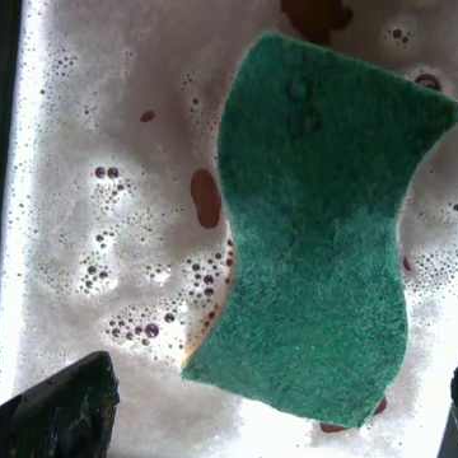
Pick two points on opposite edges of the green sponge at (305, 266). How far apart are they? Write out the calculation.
Real size ≈ 11.5 cm
Endpoints: (271, 406), (356, 60)
Apparent size = √((356 − 271)² + (406 − 60)²) = 356 px
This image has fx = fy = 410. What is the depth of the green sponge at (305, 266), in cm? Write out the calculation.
Depth = focal length × real size ÷ apparent size = 410 × 11.5 ÷ 356 = 13.2 cm
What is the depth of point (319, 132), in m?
0.123
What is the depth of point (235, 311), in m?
0.138
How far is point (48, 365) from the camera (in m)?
0.154
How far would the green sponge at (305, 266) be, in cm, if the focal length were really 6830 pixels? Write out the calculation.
Depth = focal length × real size ÷ apparent size = 6830 × 11.5 ÷ 356 = 220.6 cm
